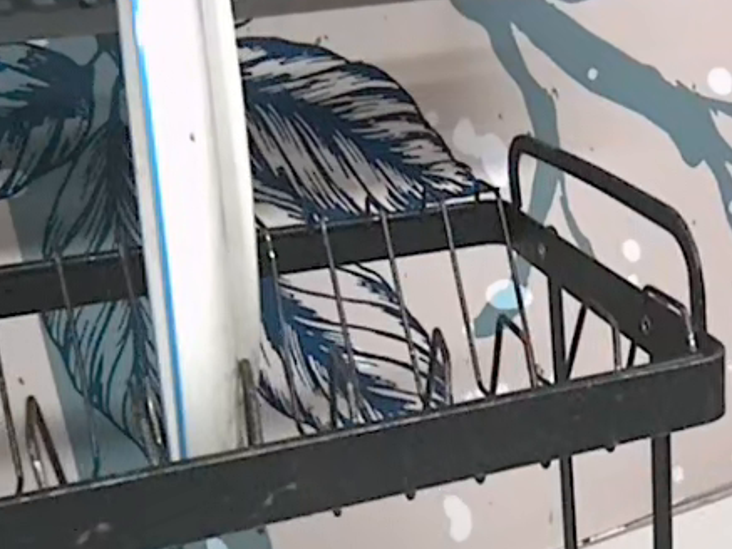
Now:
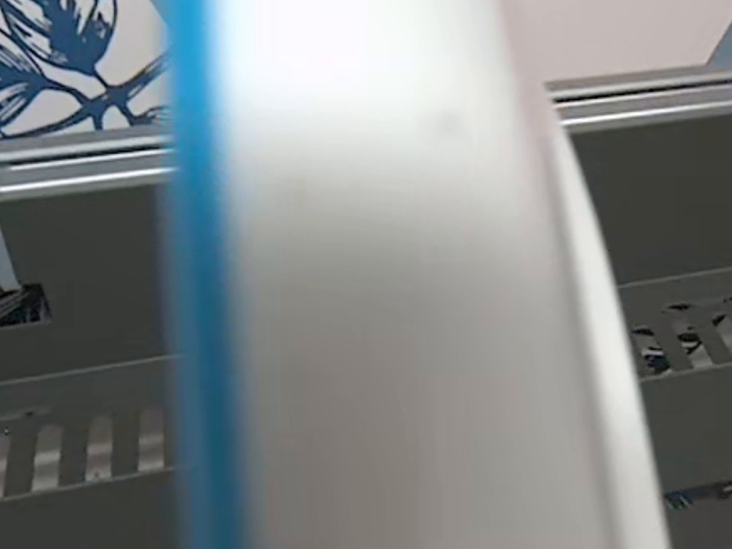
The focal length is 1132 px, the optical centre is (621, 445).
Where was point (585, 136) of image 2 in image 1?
out of view
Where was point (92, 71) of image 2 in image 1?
out of view
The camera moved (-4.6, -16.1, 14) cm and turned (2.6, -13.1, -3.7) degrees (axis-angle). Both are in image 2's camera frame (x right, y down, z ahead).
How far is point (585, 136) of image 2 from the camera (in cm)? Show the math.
Match in image 1: out of view, so can't triangulate
Depth ≈ 35.4 cm
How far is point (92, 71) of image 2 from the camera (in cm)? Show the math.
Match in image 1: out of view, so can't triangulate
Depth ≈ 37.0 cm
